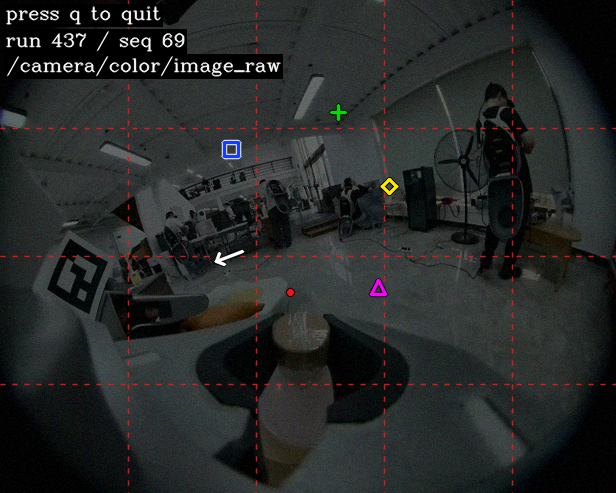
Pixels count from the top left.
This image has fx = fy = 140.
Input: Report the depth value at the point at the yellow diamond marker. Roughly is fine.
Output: 3.1 m.
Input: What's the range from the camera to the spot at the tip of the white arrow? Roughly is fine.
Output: 3.5 m.
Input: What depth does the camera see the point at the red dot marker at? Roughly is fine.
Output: 1.6 m.
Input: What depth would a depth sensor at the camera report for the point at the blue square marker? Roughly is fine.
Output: 2.9 m.
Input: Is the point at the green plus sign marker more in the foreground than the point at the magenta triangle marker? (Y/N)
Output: N.
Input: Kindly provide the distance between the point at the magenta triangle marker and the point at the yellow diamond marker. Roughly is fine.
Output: 2.9 m.
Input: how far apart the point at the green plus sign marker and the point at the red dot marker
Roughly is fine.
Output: 4.0 m.
